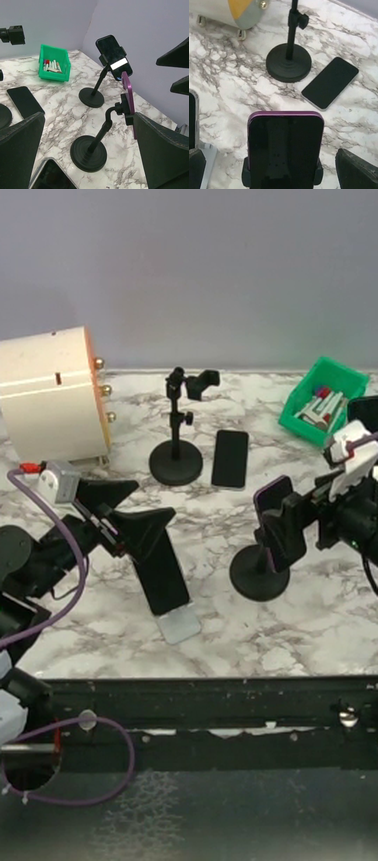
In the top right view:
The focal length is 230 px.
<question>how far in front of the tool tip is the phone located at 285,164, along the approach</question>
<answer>3.6 cm</answer>
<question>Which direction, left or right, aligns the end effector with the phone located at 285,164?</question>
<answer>right</answer>
